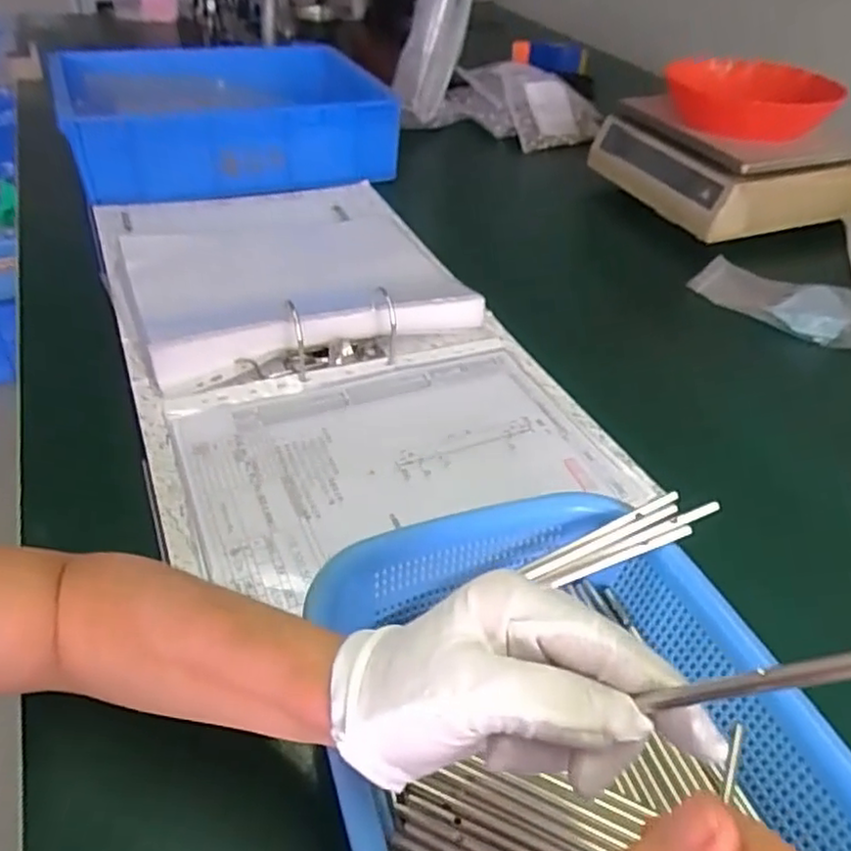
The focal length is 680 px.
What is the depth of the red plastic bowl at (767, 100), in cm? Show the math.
Endpoints: (667, 87), (847, 97)
Physical size ≈ 23.2 cm
Size in pixels = sqrt((847 - 667)^2 + (97 - 87)^2) = 180 px
Depth = focal length * physical size / size in pixels = 680 * 23.2 / 180 = 87.6 cm
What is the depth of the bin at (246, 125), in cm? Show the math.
Endpoints: (59, 127), (400, 116)
Physical size ≈ 45.2 cm
Size in pixels = sqrt((400 - 59)^2 + (127 - 116)^2) = 341 px
Depth = focal length * physical size / size in pixels = 680 * 45.2 / 341 = 90.1 cm
